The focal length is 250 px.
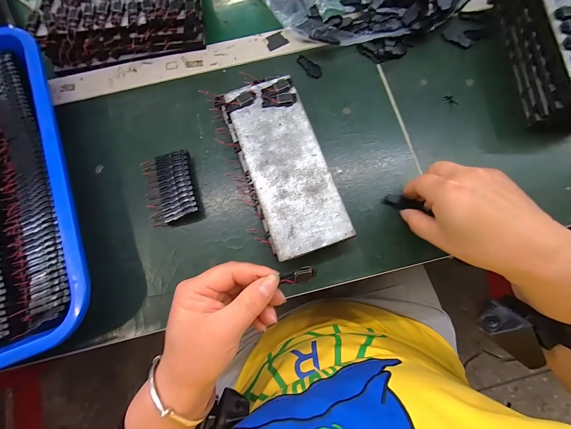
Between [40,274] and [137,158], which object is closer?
[40,274]

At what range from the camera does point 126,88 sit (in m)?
0.325

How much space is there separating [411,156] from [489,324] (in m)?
0.182

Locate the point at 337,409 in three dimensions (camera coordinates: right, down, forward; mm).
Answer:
(42, 159, 205)

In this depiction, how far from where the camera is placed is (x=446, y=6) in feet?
1.019

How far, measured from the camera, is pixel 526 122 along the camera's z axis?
29.8 centimetres

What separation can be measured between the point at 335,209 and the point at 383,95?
0.171 meters

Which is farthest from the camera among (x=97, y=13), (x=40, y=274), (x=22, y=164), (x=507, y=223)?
(x=97, y=13)

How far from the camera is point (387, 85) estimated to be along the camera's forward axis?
317mm

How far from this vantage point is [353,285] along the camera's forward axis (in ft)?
1.665

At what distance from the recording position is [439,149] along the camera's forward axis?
29.9 cm

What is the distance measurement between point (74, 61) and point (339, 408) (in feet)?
1.593

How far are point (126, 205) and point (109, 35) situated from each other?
21.1 cm

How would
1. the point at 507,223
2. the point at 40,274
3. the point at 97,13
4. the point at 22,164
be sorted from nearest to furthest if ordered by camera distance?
the point at 507,223 < the point at 40,274 < the point at 22,164 < the point at 97,13

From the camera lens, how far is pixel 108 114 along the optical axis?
0.317 metres

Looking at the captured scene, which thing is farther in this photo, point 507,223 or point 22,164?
point 22,164

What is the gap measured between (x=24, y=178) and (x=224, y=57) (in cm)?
26.3

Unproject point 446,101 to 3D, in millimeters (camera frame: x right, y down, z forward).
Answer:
(199, -139, 312)

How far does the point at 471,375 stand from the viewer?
0.964m

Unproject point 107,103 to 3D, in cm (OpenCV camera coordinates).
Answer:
(-22.5, -14.0, 32.0)

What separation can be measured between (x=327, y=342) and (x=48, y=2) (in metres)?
0.535

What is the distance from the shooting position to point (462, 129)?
302 millimetres
